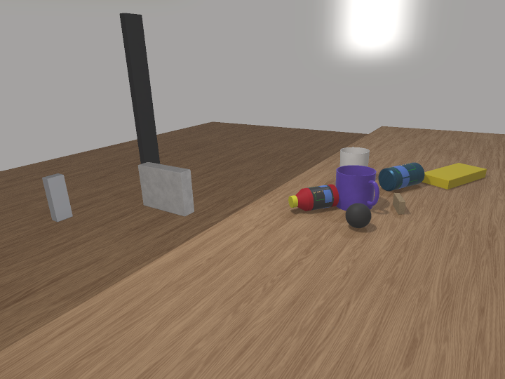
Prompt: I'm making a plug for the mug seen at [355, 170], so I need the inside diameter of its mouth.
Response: About 3.7 inches.

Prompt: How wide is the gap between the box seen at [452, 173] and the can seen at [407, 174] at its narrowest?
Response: About 1.1 inches.

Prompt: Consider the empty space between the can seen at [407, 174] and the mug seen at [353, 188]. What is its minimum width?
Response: About 3.9 inches.

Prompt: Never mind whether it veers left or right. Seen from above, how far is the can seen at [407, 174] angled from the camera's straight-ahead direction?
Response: About 63 degrees.

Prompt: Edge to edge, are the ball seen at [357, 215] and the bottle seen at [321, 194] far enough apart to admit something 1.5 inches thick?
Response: Yes.

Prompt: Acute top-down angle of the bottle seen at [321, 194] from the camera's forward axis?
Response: About 72 degrees.

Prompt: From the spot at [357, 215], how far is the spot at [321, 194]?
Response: About 5.2 inches.

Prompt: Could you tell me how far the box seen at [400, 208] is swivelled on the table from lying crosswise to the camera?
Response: About 81 degrees.

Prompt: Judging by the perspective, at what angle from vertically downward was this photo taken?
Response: About 70 degrees.

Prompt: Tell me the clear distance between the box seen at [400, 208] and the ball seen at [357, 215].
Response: About 4.1 inches.

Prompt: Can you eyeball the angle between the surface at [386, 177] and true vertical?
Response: About 0 degrees.

